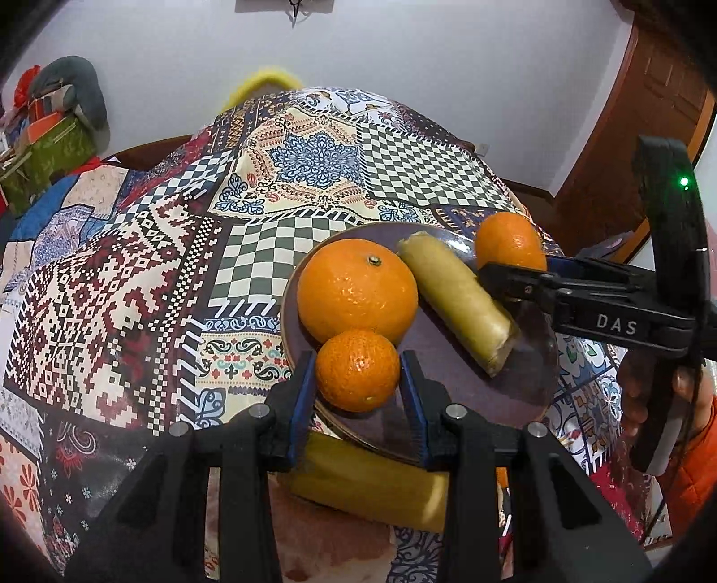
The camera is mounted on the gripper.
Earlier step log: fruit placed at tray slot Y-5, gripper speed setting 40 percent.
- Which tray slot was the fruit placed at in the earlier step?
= The fruit was placed at tray slot Y-5.
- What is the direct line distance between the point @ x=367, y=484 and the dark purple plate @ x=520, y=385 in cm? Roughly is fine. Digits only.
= 12
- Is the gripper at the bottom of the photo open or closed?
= It is partly open, with its fingertips on either side of a small orange fruit.
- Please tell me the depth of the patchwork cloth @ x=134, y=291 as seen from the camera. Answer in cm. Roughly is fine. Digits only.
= 13
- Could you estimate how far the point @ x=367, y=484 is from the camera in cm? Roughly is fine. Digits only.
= 9
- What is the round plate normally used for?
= It is normally used for holding or serving food.
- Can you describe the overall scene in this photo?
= A black gripper is over a table covered with a patchwork-patterned cloth, with a small orange fruit between its fingertips. A dark round plate holds a larger orange fruit and a yellowish-green cylindrical object, and a second gripper marked DAS reaches in from the right near another orange fruit. Behind the table are a pale wall and a brown door.
